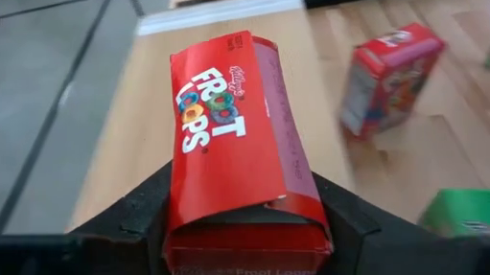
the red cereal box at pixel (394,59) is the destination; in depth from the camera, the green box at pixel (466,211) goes farther
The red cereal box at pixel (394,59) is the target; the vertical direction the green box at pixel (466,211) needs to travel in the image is up.
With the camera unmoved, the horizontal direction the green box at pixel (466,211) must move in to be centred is left.
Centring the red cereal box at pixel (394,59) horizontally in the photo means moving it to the left.
